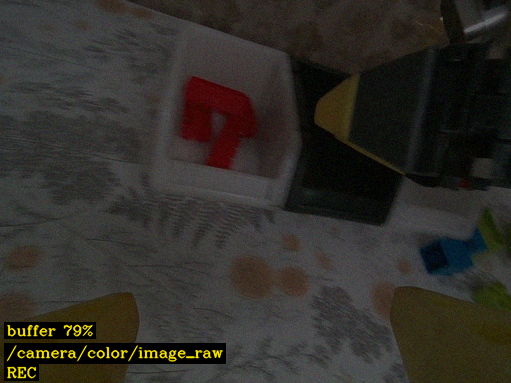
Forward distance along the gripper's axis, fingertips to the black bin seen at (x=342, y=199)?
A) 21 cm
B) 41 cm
A) 21 cm
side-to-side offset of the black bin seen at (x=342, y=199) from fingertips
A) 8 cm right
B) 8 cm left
A) 8 cm right
